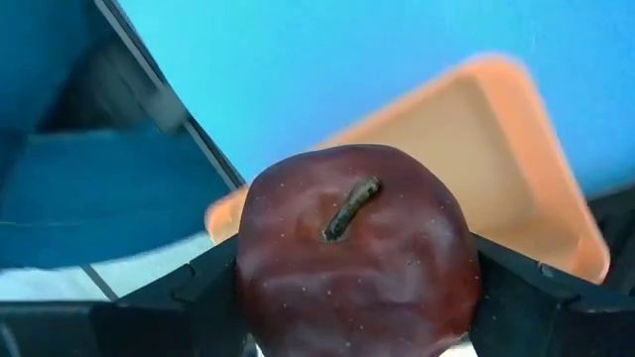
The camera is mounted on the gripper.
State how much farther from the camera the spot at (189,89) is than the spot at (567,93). 5.4cm.
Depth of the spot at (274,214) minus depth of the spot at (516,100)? -6.0cm.
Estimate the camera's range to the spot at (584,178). 19.8cm.
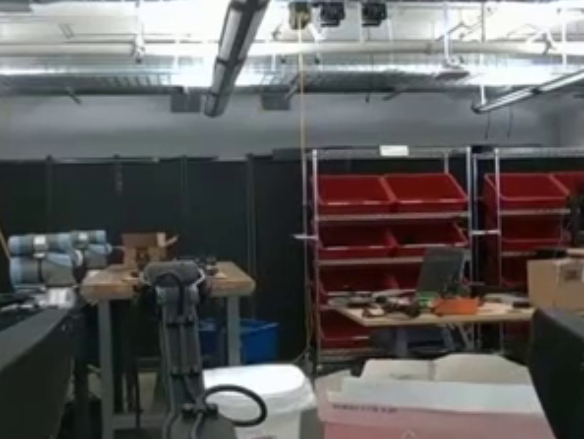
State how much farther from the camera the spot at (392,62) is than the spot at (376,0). 96.1cm.
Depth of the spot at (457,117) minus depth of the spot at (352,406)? 500.5cm.
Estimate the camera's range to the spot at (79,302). 272.3cm.
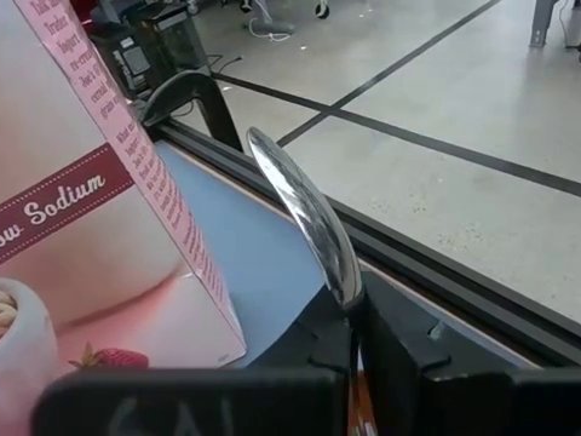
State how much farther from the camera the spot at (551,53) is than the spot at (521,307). 187.5cm.
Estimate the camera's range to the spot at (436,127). 181.2cm.
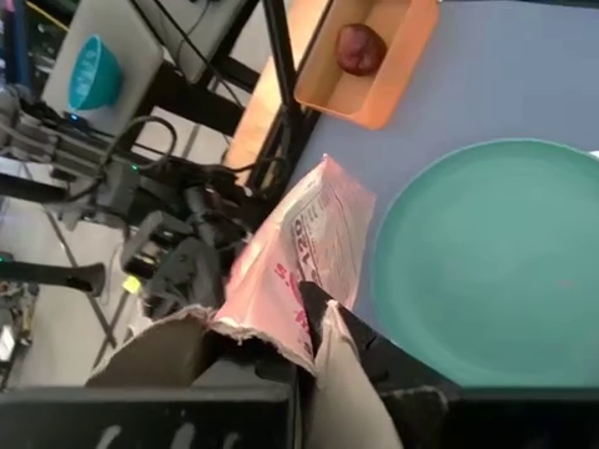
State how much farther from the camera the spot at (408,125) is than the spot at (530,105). 8.5cm.
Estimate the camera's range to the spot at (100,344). 262.5cm.
